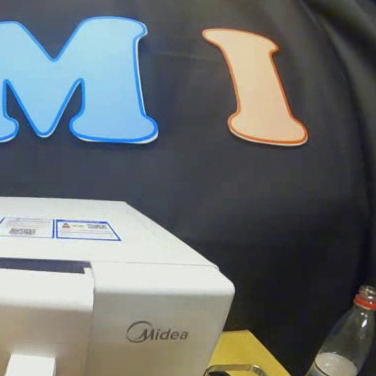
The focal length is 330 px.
Camera distance of the point at (189, 146)?
roughly 54.7 centimeters
camera to the point at (194, 203) distance pls
roughly 53.8 centimeters
Which one is deeper in the image, the point at (262, 216) or the point at (77, 368)?
the point at (262, 216)
